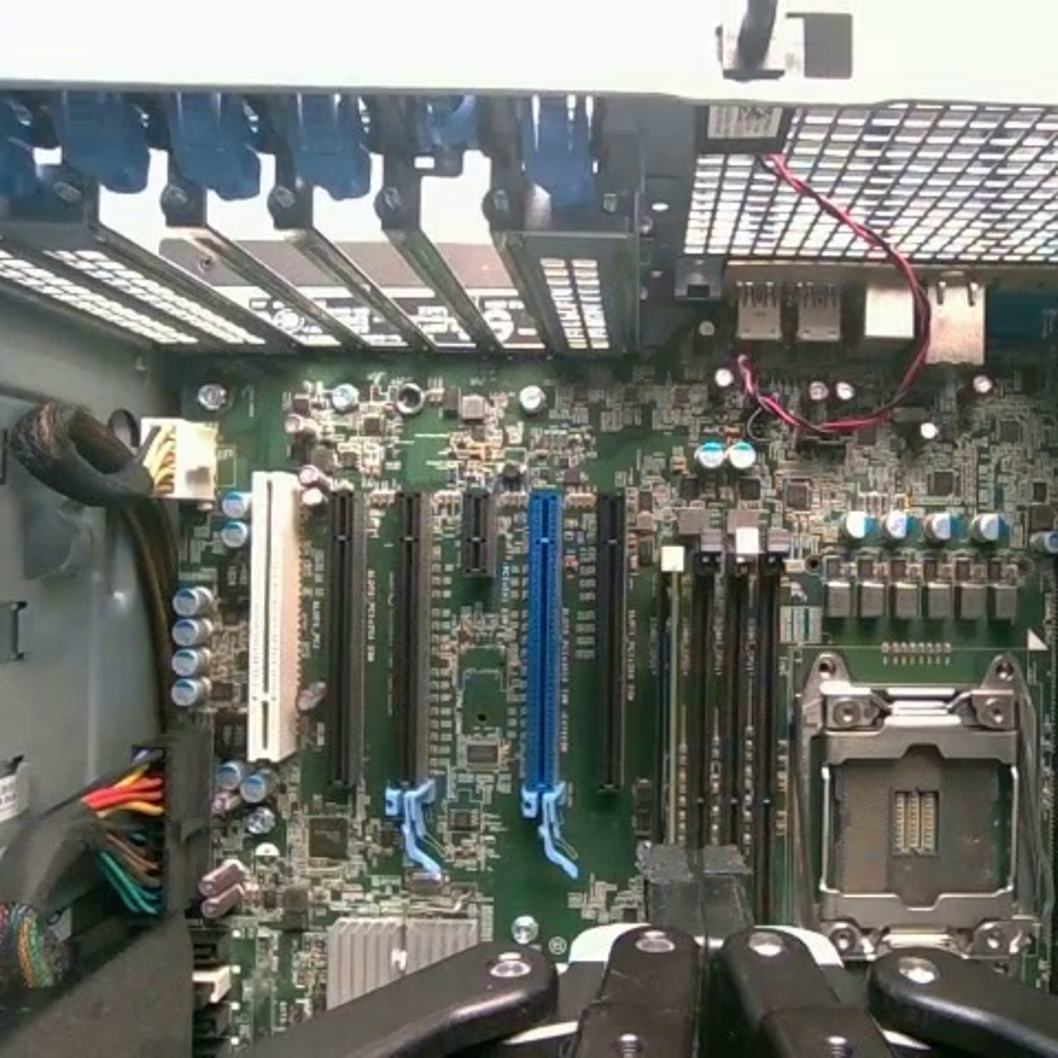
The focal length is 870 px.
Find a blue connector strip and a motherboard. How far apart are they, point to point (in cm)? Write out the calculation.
Blue connector strip: at (543, 792), depth ≈ 26.4 cm
Motherboard: at (532, 627), depth ≈ 26.4 cm
Offset across the image ≈ 5.1 cm
Depth offset = 26.4 - 26.4 = 0.0 cm
Total distance = √(offset across the image² + depth offset²) = √(5.1² + 0.0²) = 5.1 cm
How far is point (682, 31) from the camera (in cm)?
12.4
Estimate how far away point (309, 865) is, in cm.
27.2
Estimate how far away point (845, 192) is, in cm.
19.3
